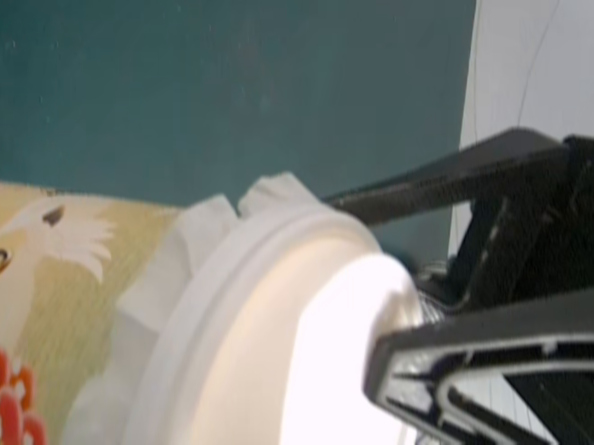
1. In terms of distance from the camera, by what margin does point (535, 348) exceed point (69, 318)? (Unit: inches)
1.5 inches.
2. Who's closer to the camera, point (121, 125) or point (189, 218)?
Point (189, 218).
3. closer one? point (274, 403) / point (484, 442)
Point (274, 403).
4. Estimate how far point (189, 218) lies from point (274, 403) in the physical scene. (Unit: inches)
1.3 inches.
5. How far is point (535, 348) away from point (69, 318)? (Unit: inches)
3.9 inches.
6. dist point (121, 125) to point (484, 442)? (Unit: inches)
7.8 inches.
